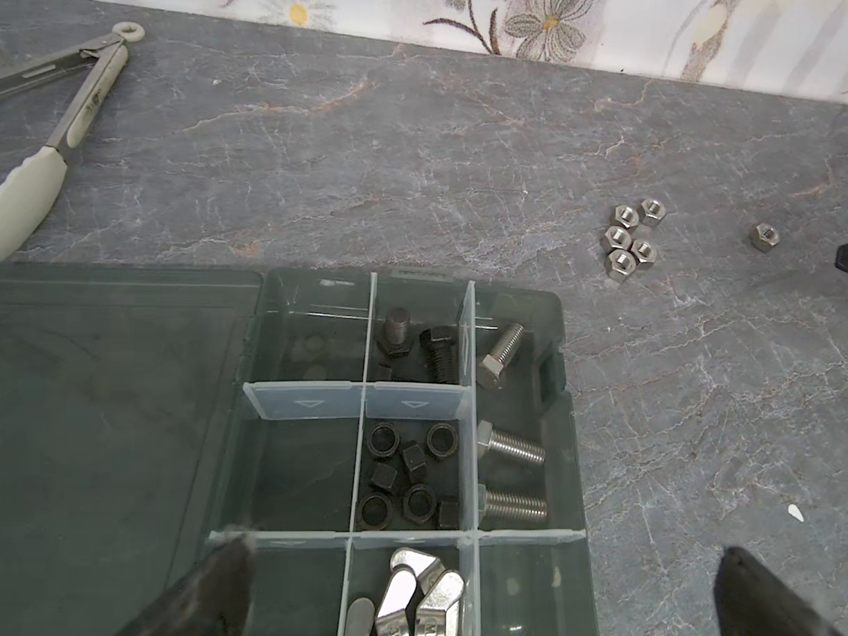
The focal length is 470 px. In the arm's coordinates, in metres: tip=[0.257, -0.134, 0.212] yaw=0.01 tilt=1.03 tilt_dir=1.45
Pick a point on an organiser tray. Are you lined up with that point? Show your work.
Organiser tray: pixel (89, 272)
Going straight down, the gripper lands at: (401, 592)
Error right in the picture ≈ -0.226 m
Error up in the picture ≈ 0.178 m
Picture right, in the arm's axes = (cos(yaw), sin(yaw)) = (cos(0.01), sin(0.01)) = (1.000, 0.010)
Picture up, in the arm's axes = (-sin(yaw), cos(yaw)) = (-0.010, 1.000)
Move = error right * picture right + error up * picture up = -0.226 * (1.000, 0.010) + 0.178 * (-0.010, 1.000) = (-0.228, 0.176) m
New position = tip + move = (0.257, -0.134) + (-0.228, 0.176) = (0.029, 0.042) m
Length of the move = sqrt((-0.228)^2 + 0.176^2) = 0.288 m
Lined up (within 0.02 m)? 0.288 >= 0.02, so no
